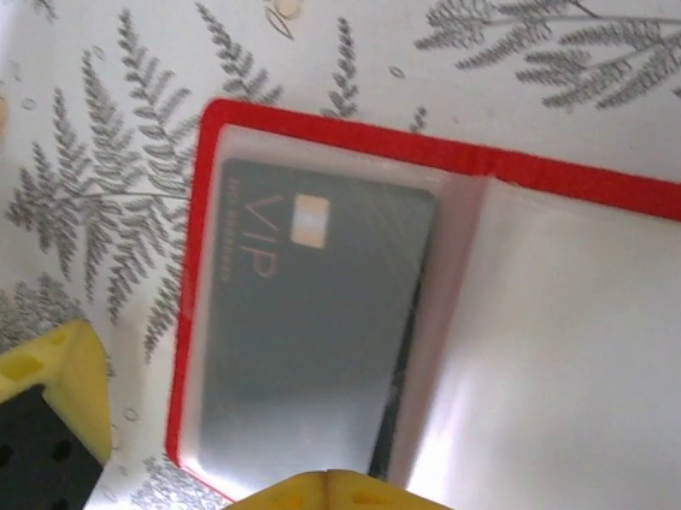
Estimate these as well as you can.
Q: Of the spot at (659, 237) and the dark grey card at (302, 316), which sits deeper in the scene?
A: the dark grey card at (302, 316)
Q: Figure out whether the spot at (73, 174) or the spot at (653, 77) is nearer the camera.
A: the spot at (653, 77)
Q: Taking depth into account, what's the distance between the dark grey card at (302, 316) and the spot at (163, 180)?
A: about 0.062 metres
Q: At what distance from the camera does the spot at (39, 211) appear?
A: about 0.188 metres
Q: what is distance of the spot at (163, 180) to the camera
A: about 0.157 metres
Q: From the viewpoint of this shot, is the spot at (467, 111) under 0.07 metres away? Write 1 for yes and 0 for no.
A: 0
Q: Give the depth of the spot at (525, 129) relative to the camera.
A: about 0.110 metres
